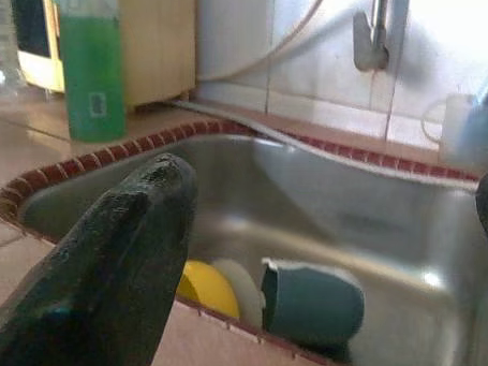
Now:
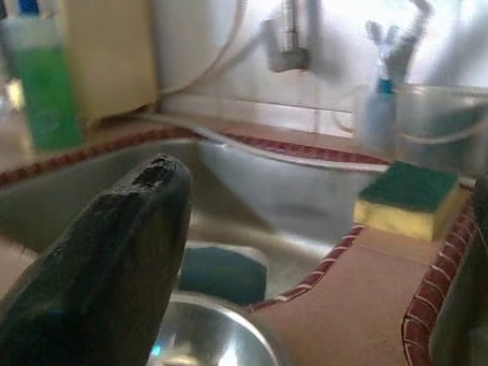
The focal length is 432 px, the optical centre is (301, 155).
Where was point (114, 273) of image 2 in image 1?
on the gripper
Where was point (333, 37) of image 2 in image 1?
[419, 36]
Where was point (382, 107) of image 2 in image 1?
[482, 121]
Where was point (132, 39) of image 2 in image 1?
[179, 15]
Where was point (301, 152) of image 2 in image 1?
[381, 162]
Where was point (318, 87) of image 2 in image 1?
[394, 90]
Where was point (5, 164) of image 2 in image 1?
[46, 154]
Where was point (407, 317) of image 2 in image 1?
out of view
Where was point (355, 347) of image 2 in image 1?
out of view
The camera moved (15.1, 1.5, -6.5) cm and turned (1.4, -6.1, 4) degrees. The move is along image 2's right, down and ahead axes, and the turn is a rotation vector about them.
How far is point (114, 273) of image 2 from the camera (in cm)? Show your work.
Match in image 1: it moves with the camera, so can't triangulate
Depth ≈ 6.1 cm
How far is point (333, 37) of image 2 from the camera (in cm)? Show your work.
Match in image 1: (419, 36)
Lens distortion: small
With the camera's turn undone = (419, 36) rotated by (-1.4, 6.1, -4) degrees = (460, 34)
Shift in x = 460 − 333 = 127 px
Pixels from centre = 460 − 301 = 159 px
Depth = (focal length × move right − pixels from centre × move ahead) / shift = (432 × 15.1 − 159 × (-6.5)) / 127 = (6523.2 − (-1033.5)) / 127 = 7556.7 / 127 = 59.5 cm
